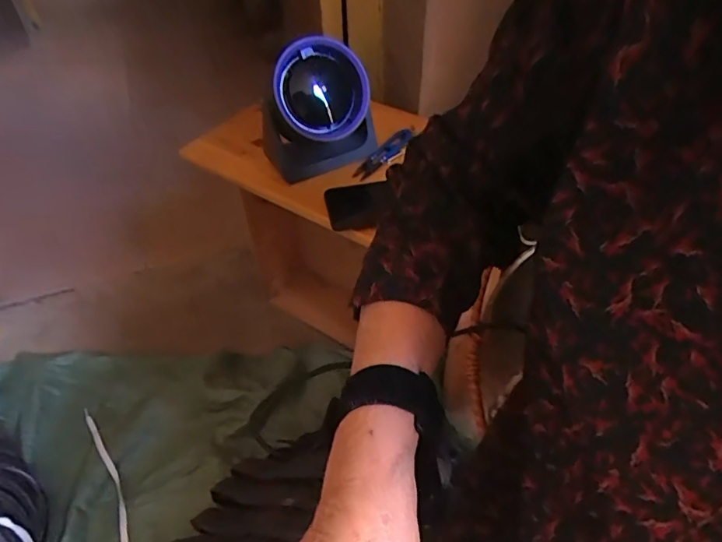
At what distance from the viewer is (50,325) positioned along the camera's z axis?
3.525 ft

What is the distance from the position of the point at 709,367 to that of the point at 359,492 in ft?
0.489

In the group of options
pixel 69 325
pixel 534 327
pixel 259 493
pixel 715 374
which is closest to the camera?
pixel 715 374

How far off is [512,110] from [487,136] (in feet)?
0.071

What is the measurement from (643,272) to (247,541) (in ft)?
1.879

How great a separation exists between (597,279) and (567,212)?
0.032 m

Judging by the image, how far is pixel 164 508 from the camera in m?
0.769

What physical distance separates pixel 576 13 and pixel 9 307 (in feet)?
3.927

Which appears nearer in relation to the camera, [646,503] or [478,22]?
[646,503]

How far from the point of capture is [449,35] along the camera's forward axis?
2.366ft

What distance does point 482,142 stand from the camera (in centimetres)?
29.7

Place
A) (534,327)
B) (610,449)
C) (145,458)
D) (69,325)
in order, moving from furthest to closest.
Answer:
1. (69,325)
2. (145,458)
3. (534,327)
4. (610,449)

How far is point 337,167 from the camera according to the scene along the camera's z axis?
710 millimetres

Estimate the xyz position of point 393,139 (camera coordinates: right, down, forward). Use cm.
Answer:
(4.6, -18.6, 73.3)

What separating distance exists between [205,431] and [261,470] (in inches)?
7.32

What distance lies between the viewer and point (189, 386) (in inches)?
34.78

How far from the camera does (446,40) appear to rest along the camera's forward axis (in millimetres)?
726

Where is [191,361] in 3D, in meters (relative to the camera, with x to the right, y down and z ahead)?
(-0.307, 0.164, 0.943)

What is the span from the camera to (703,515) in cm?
18.7

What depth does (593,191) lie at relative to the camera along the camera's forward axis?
0.715ft

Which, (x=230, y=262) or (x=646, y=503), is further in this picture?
(x=230, y=262)

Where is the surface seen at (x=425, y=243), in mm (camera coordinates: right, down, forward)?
(39, -17, 311)

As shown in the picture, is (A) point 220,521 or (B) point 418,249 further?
(A) point 220,521
